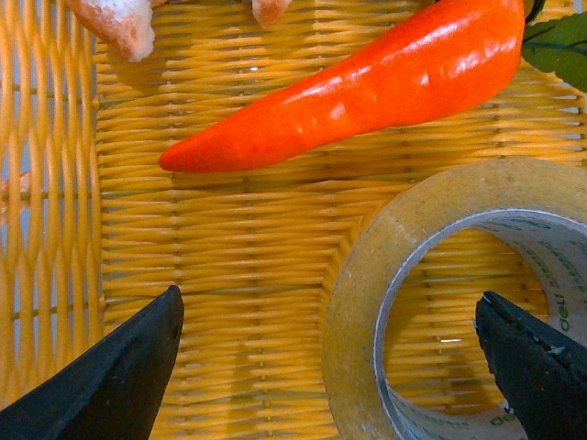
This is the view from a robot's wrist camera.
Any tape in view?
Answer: yes
